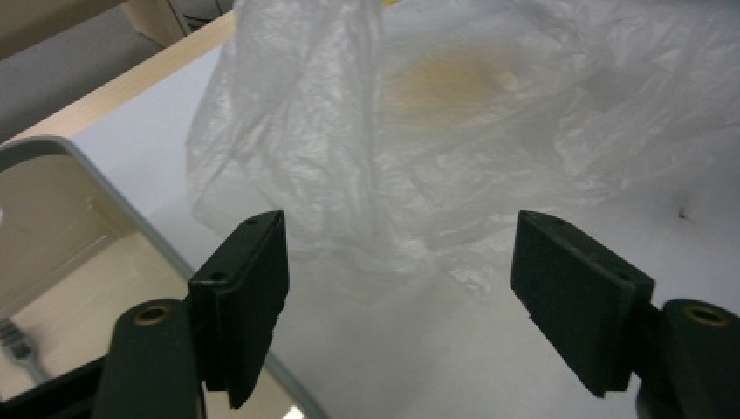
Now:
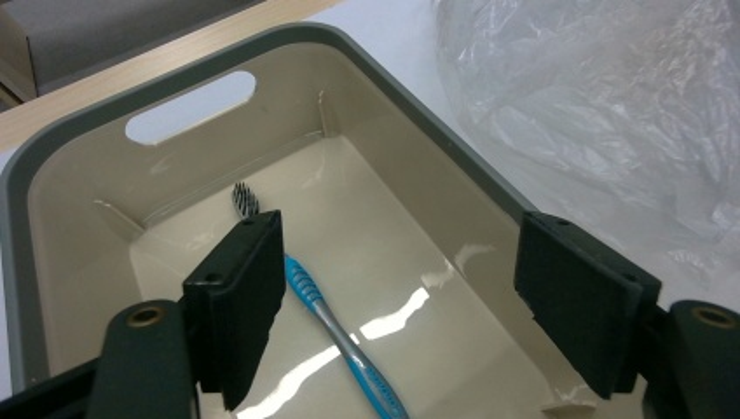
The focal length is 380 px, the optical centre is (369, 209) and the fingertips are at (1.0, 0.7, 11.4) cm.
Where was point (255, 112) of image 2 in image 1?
[14, 236]
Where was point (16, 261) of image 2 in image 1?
out of view
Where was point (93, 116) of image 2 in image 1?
out of view
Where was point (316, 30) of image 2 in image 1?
[45, 143]
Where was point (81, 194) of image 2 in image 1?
out of view
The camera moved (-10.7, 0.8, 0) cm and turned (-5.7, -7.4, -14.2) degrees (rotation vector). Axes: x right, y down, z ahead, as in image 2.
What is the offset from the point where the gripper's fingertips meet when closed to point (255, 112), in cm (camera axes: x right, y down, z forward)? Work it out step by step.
Same point in image 1: (14, 236)
Lens distortion: small
Without the rotation = (14, 236) rotated by (5.7, 7.4, 14.2) degrees = (102, 124)
Shift in x = 102 - 255 = -153 px
Pixels from centre = 102 - 369 = -267 px
Depth = (focal length * move right - pixels from centre * move ahead) / shift = (380 * (-10.7) - (-267) * 0) / (-153) = (-4066 - 0) / (-153) = -4066 / (-153) = 26.6 cm
Right of the camera = (x - centre x) * depth / focal length = (255 - 369) * 26.6 / 380 = -8.0 cm
Down from the camera = (y - centre y) * depth / focal length = (112 - 209) * 26.6 / 380 = -6.8 cm
Offset = (right, down, depth) - fingertips = (-8.0, -6.8, 26.6) - (1.0, 0.7, 11.4) = (-9.0, -7.5, 15.2) cm
Would closing now pinch that exact spot? no
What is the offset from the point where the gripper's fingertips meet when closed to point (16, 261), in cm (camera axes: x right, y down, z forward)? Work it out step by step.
Same point in image 1: out of view, so can't triangulate
Depth ~ 16.5 cm
Right of the camera ~ -15.5 cm
Down from the camera ~ 2.2 cm
Offset = (right, down, depth) - fingertips = (-15.5, 2.2, 16.5) - (1.0, 0.7, 11.4) = (-16.5, 1.5, 5.1) cm
Would closing now pinch that exact spot? no
